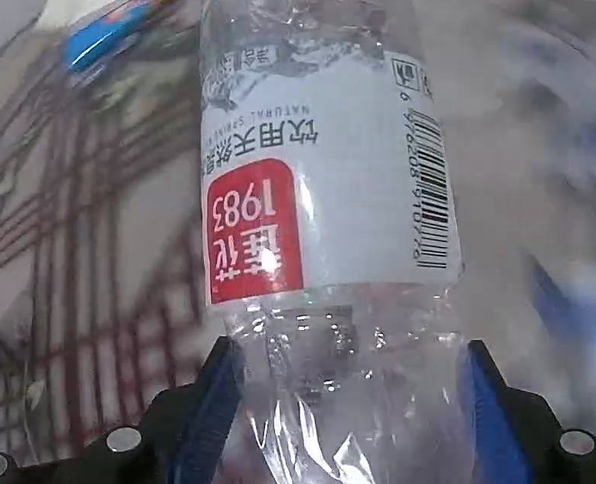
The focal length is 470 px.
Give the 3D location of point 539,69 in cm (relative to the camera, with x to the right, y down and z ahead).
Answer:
(10.4, -7.6, 17.6)

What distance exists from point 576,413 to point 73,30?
455mm

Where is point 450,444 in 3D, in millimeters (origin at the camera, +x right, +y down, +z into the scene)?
(34, 46, 96)

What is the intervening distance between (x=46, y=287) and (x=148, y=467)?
22.1cm

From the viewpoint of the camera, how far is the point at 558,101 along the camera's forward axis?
0.545 ft

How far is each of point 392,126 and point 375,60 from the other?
1.5cm

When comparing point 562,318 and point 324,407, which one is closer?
point 324,407

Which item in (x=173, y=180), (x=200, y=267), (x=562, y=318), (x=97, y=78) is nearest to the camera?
(x=562, y=318)

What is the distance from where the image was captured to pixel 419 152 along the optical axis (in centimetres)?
10.2

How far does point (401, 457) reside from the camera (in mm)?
93

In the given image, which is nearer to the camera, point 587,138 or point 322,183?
point 322,183

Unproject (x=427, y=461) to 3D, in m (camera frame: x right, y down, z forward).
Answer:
(0.028, 0.049, 0.094)

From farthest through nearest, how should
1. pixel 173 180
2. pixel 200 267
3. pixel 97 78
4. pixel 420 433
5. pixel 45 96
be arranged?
pixel 45 96 → pixel 97 78 → pixel 173 180 → pixel 200 267 → pixel 420 433

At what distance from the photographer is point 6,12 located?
0.549 m

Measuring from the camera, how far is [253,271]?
103mm

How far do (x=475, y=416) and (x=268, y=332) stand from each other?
51mm

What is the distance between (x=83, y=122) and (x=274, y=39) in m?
0.276

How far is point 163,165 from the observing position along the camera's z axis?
0.819ft

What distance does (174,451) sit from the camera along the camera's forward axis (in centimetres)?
7.7

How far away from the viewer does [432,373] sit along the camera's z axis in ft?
0.317

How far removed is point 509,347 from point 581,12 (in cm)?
16.7

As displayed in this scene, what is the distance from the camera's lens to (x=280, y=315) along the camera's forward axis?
10.1 cm

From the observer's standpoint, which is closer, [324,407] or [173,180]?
[324,407]
